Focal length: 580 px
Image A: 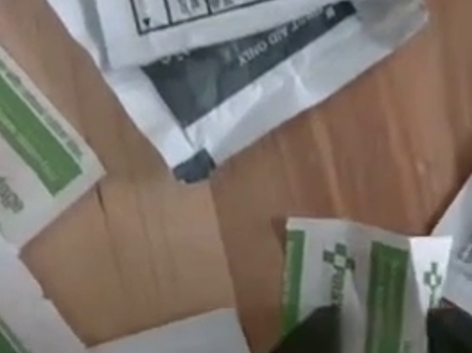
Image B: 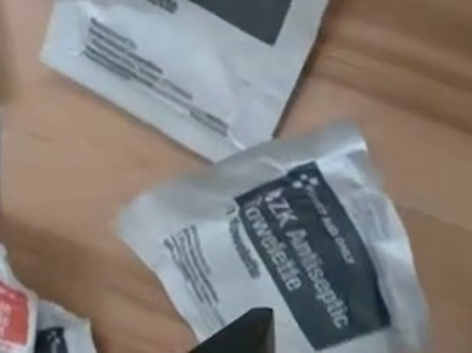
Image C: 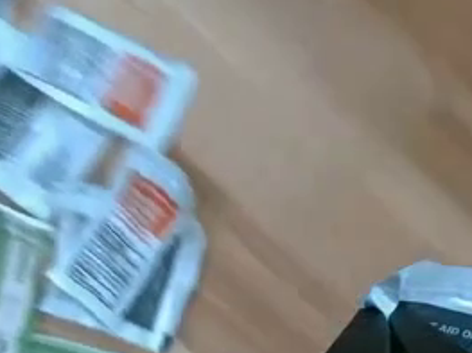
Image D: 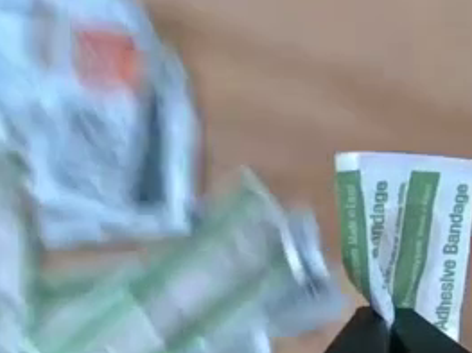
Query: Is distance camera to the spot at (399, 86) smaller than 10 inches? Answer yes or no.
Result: yes
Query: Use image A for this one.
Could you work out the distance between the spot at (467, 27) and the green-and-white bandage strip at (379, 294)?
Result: Close to 1.9 inches.
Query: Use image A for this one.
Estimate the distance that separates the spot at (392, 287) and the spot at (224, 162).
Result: About 1.4 inches, straight-line.
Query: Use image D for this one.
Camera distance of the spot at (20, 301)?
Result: It's about 7.5 inches away.
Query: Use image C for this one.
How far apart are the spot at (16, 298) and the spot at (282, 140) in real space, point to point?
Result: Around 4.5 inches.
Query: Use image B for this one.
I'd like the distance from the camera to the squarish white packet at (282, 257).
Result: 4.4 inches.
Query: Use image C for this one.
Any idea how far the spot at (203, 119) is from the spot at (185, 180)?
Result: 0.8 inches
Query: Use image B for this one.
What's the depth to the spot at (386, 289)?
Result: I'd estimate 4.1 inches.
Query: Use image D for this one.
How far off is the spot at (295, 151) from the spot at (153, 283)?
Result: Approximately 2.3 inches.
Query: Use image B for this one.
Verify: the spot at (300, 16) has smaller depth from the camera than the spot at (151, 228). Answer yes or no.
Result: yes
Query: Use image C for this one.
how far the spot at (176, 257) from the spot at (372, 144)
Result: They're about 3.0 inches apart.
